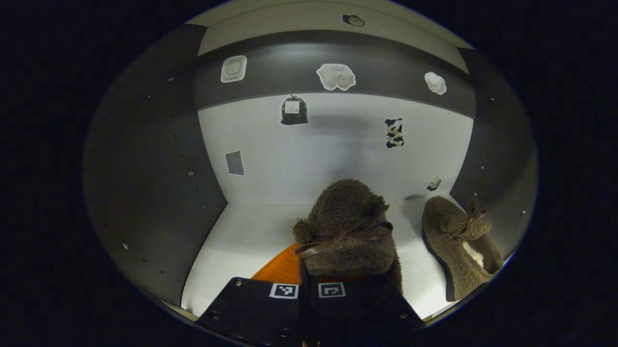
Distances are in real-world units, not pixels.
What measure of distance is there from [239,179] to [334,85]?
0.218 m

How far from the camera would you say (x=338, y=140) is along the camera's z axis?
202 mm

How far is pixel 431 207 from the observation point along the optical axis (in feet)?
0.583

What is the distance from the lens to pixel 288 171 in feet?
0.768

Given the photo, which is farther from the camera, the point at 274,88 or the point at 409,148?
the point at 409,148

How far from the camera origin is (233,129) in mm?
192

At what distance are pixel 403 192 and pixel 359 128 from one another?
17.1cm

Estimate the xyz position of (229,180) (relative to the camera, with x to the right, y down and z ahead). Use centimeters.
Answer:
(-13.9, 0.6, 24.5)

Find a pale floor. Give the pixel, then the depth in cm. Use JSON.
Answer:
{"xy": [241, 241], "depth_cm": 19.4}

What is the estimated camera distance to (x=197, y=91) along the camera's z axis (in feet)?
0.490

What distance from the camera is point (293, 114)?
7.14 inches

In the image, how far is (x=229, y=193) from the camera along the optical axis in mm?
262

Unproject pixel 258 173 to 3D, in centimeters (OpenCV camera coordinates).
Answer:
(-8.0, -0.7, 23.7)

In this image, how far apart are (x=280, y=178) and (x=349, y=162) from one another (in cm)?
11.1

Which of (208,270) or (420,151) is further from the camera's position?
(420,151)

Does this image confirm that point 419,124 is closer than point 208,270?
No

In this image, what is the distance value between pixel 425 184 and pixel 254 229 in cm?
32.8

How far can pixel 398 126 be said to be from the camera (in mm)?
183
